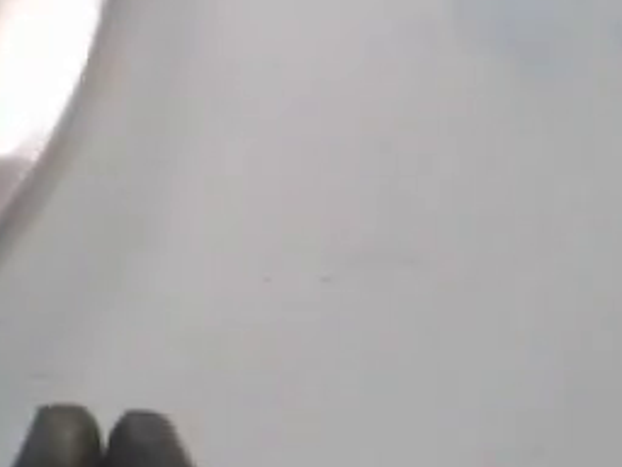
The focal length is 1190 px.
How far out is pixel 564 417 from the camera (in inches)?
13.76

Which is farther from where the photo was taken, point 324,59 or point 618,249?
point 618,249

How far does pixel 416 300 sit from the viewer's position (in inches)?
12.68

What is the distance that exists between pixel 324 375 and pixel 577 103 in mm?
115

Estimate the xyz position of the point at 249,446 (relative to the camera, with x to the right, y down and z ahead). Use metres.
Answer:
(-0.015, 0.051, 0.291)

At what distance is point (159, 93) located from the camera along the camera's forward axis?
28.0 cm

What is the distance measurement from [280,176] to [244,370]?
0.049m

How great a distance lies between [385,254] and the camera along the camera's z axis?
1.039 ft

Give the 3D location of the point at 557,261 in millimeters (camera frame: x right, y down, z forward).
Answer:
(68, 8, 351)

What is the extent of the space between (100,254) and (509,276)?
0.404ft

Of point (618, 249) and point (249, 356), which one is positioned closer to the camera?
point (249, 356)

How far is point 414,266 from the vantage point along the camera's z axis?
32.2 cm

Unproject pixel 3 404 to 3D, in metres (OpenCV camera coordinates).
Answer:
(-0.067, 0.038, 0.255)

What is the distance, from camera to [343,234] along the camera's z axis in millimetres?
310

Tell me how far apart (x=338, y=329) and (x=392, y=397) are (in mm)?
24

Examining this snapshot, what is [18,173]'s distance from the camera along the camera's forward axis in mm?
248

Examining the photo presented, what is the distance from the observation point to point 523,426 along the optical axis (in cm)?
34.1

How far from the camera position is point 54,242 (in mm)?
263

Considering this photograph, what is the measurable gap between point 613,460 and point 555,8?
12.9 centimetres
